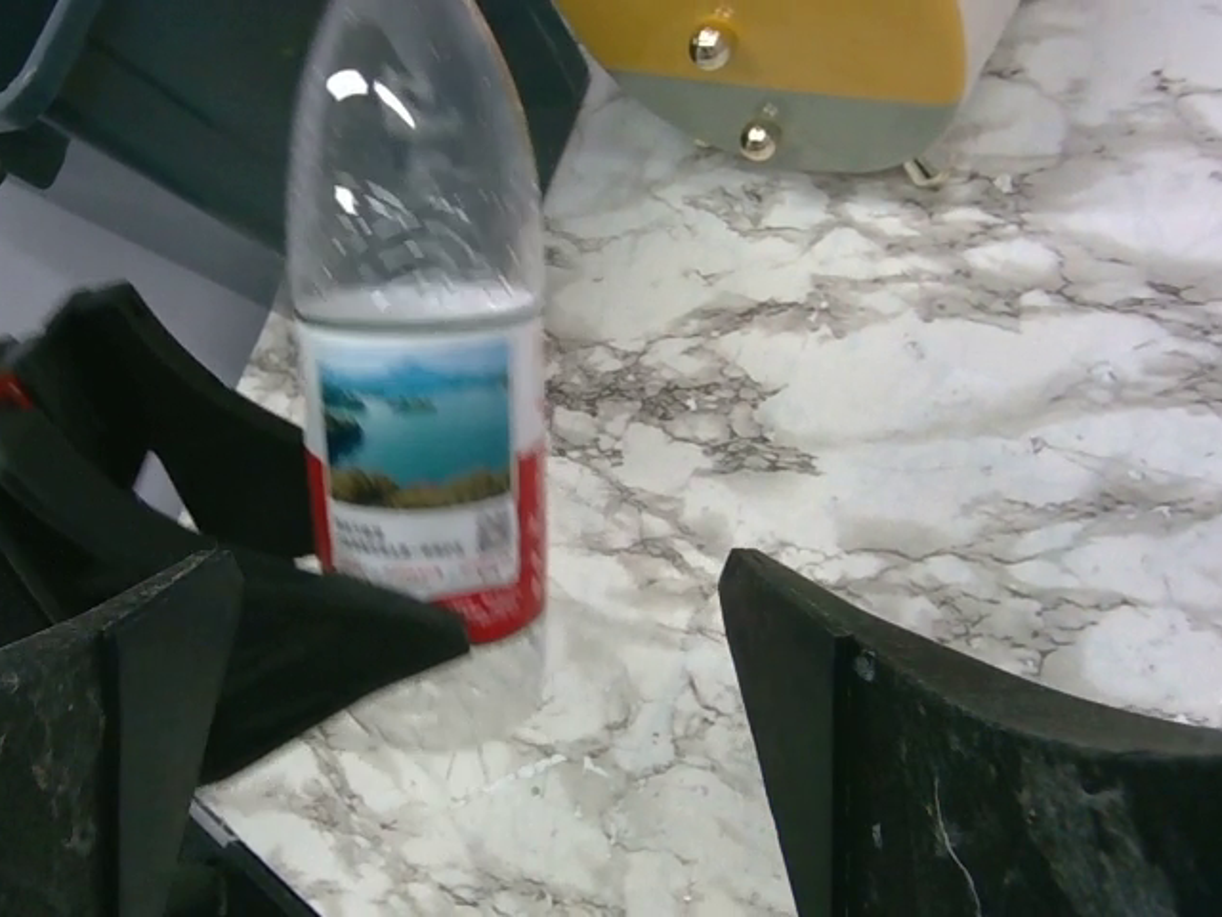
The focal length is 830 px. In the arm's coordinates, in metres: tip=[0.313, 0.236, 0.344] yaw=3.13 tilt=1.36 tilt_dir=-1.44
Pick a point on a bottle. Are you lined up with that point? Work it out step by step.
Bottle: pixel (413, 190)
Spot straight below the gripper: (874, 737)
Offset right in the picture ≈ -0.015 m
Offset up in the picture ≈ 0.094 m
Picture right, in the arm's axes = (cos(yaw), sin(yaw)) = (cos(3.13), sin(3.13)) = (-1.000, 0.012)
Picture up, in the arm's axes = (-sin(yaw), cos(yaw)) = (-0.012, -1.000)
Move = offset right · picture right + offset up · picture up = -0.015 · (-1.000, 0.012) + 0.094 · (-0.012, -1.000) = (0.014, -0.094) m
Goal = tip + move = (0.313, 0.236) + (0.014, -0.094) = (0.327, 0.142) m
Length of the move = √(0.014² + (-0.094)²) = 0.095 m
Lined up (within 0.02 m)? 0.095 ≥ 0.02, so no
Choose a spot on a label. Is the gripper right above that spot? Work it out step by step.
Label: pixel (424, 425)
Spot straight below the gripper: (874, 737)
Offset right in the picture ≈ -0.030 m
Offset up in the picture ≈ 0.047 m
Picture right, in the arm's axes = (cos(yaw), sin(yaw)) = (cos(3.13), sin(3.13)) = (-1.000, 0.012)
Picture up, in the arm's axes = (-sin(yaw), cos(yaw)) = (-0.012, -1.000)
Move = offset right · picture right + offset up · picture up = -0.030 · (-1.000, 0.012) + 0.047 · (-0.012, -1.000) = (0.029, -0.047) m
Goal = tip + move = (0.313, 0.236) + (0.029, -0.047) = (0.342, 0.189) m
Length of the move = √(0.029² + (-0.047)²) = 0.055 m
Lined up (within 0.02 m)? 0.055 ≥ 0.02, so no
